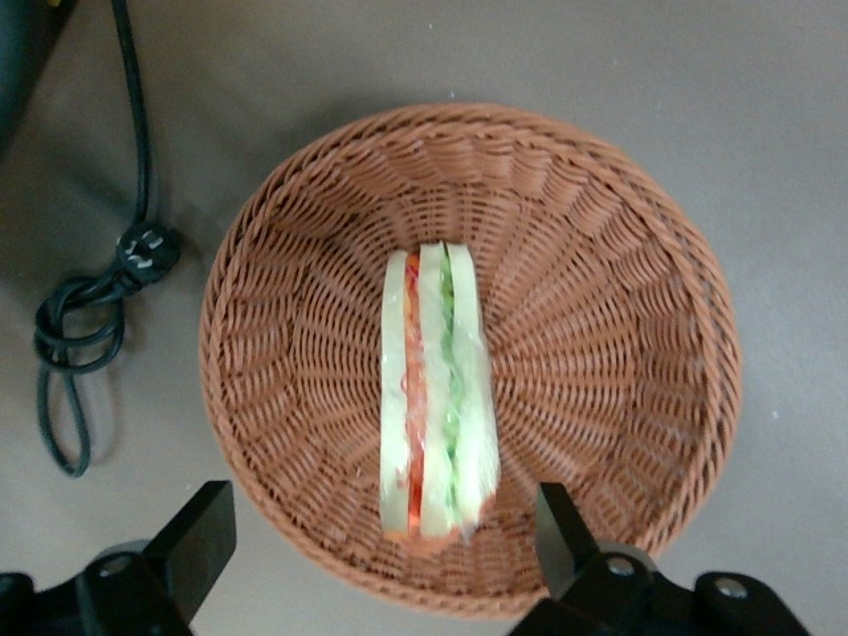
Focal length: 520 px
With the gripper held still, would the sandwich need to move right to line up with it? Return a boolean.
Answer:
false
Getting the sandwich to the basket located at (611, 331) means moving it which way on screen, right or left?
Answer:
right
